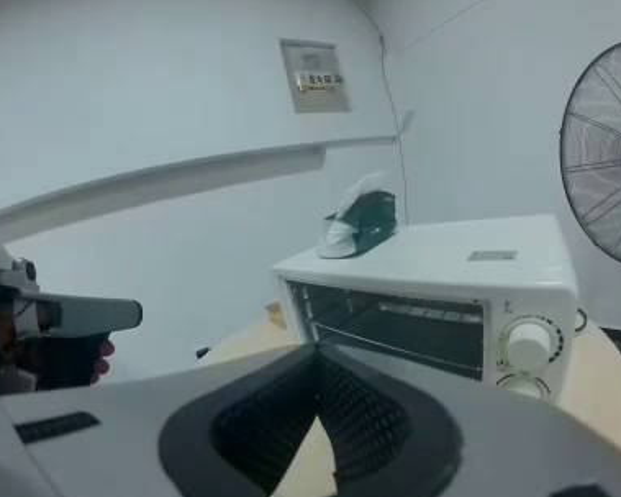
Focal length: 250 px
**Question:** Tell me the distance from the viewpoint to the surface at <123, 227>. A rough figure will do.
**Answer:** 118 cm

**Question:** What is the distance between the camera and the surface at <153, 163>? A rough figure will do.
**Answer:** 110 cm

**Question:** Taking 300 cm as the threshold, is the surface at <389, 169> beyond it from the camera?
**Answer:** no

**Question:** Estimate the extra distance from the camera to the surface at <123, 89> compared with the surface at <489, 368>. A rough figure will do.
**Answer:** 78 cm

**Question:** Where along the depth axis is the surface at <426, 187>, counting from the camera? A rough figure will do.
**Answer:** 169 cm

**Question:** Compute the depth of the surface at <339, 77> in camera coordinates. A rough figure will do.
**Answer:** 155 cm

